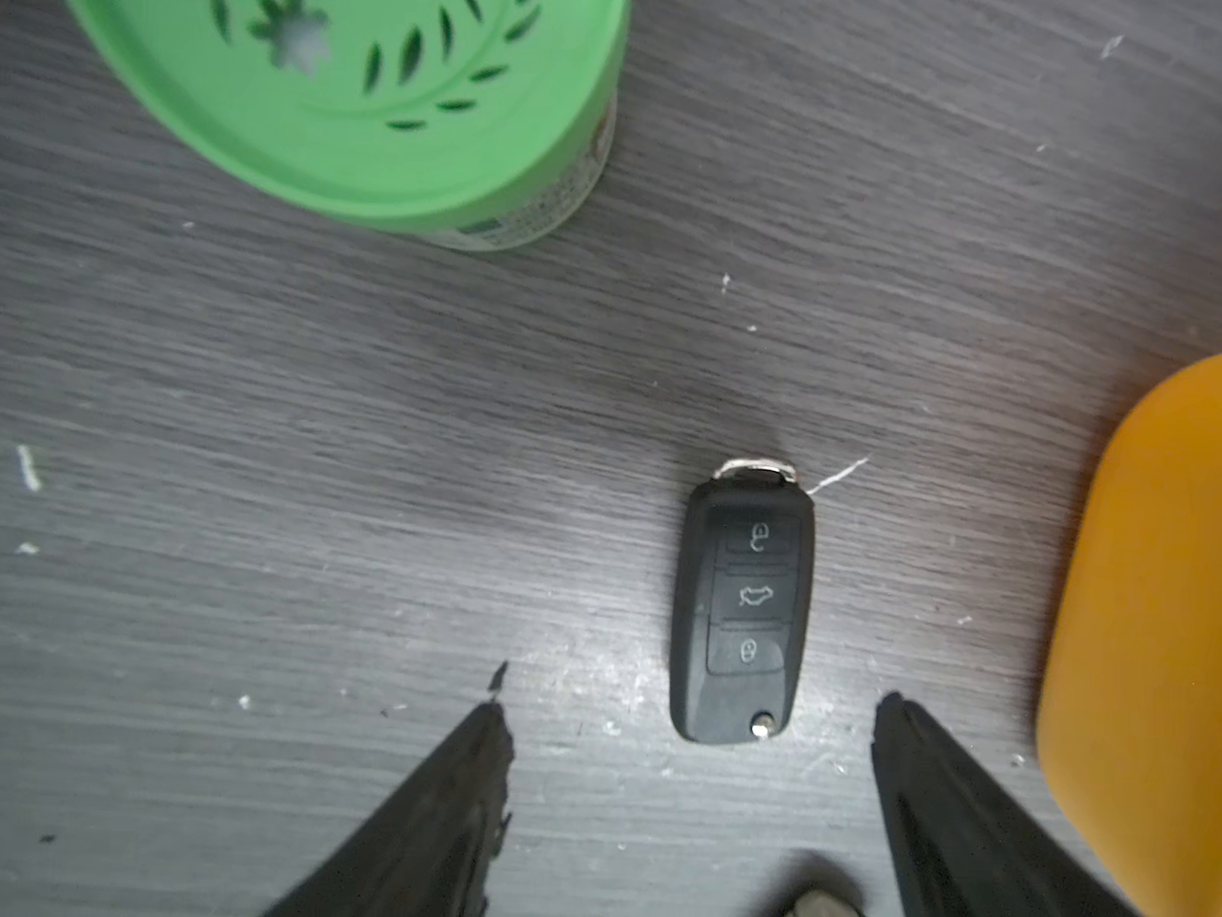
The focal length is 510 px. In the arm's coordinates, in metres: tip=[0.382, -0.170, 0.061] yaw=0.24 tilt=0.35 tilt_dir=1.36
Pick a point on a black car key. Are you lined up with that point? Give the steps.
Black car key: at (743, 585)
Where the gripper would land: (662, 632)
Error right in the picture ~ 0.018 m
Error up in the picture ~ 0.014 m
Picture right, in the arm's axes = (cos(yaw), sin(yaw)) = (cos(0.24), sin(0.24)) = (0.971, 0.238)
Picture up, in the arm's axes = (-sin(yaw), cos(yaw)) = (-0.238, 0.971)
Move = error right * picture right + error up * picture up = 0.018 * (0.971, 0.238) + 0.014 * (-0.238, 0.971) = (0.014, 0.018) m
Target = tip + move = (0.382, -0.170) + (0.014, 0.018) = (0.396, -0.152) m
Distance to move = sqrt(0.014**2 + 0.018**2) = 0.023 m
Lined up (within 0.02 m)? 0.023 >= 0.02, so no
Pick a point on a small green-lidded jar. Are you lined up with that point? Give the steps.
Small green-lidded jar: at (416, 116)
Where the gripper would land: (662, 632)
Error right in the picture ~ -0.038 m
Error up in the picture ~ 0.094 m
Picture right, in the arm's axes = (cos(yaw), sin(yaw)) = (cos(0.24), sin(0.24)) = (0.971, 0.238)
Picture up, in the arm's axes = (-sin(yaw), cos(yaw)) = (-0.238, 0.971)
Move = error right * picture right + error up * picture up = -0.038 * (0.971, 0.238) + 0.094 * (-0.238, 0.971) = (-0.059, 0.082) m
Target = tip + move = (0.382, -0.170) + (-0.059, 0.082) = (0.323, -0.088) m
Distance to move = sqrt((-0.059)**2 + 0.082**2) = 0.101 m
Lined up (within 0.02 m)? 0.101 >= 0.02, so no
